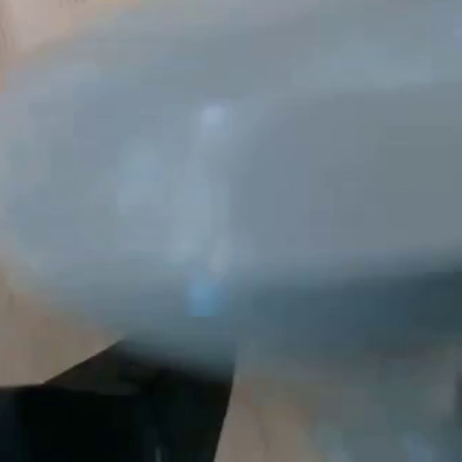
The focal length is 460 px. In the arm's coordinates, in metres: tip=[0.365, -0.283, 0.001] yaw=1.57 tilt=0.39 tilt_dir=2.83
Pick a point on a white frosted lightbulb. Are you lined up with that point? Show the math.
White frosted lightbulb: pixel (311, 198)
Going straight down, the gripper lands at: (343, 290)
Offset right in the picture: about -0.009 m
Offset up in the picture: about 0.022 m
Picture right, in the arm's axes = (cos(yaw), sin(yaw)) = (cos(1.57), sin(1.57)) = (0.001, 1.000)
Picture up, in the arm's axes = (-sin(yaw), cos(yaw)) = (-1.000, 0.001)
Move = offset right * picture right + offset up * picture up = -0.009 * (0.001, 1.000) + 0.022 * (-1.000, 0.001) = (-0.022, -0.009) m
Target = tip + move = (0.365, -0.283) + (-0.022, -0.009) = (0.343, -0.292) m
Length of the move = sqrt((-0.022)^2 + (-0.009)^2) = 0.024 m
Lined up (within 0.02 m)? 0.024 >= 0.02, so no
